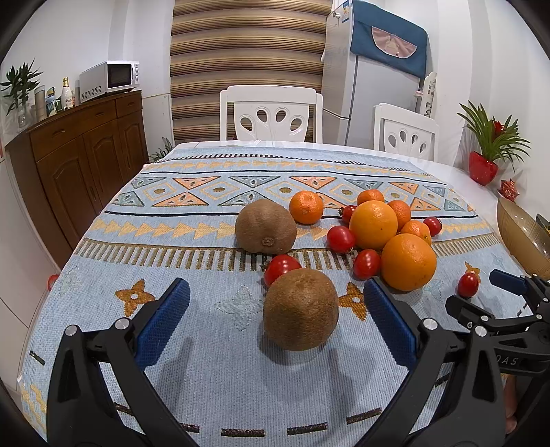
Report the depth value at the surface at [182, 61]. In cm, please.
128 cm
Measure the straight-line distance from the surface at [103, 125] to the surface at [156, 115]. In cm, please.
68 cm
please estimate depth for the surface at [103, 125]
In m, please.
0.90 m
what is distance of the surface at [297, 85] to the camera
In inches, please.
60 in
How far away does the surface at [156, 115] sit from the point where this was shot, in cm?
150 cm
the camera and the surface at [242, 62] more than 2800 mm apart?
no
